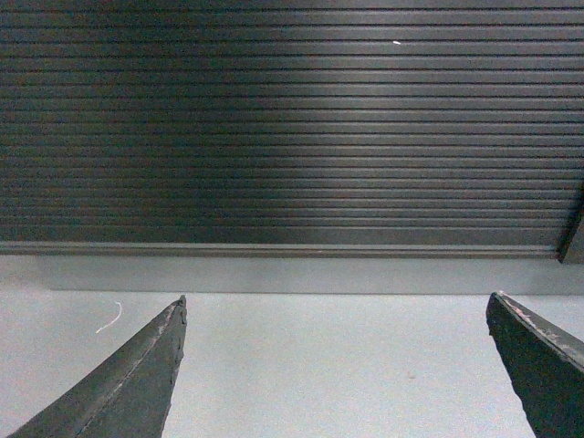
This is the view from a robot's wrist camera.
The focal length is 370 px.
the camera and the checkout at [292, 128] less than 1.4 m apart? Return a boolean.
true
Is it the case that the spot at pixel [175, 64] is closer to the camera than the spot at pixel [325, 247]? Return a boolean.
true
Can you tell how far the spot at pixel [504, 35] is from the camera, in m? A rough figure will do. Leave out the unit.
0.61
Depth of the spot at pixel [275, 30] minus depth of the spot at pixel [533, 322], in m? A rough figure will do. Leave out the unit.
0.52
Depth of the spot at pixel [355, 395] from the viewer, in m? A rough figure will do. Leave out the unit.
0.69
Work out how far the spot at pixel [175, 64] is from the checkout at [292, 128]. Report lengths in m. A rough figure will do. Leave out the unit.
0.23
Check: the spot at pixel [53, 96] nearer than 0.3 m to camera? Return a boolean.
false
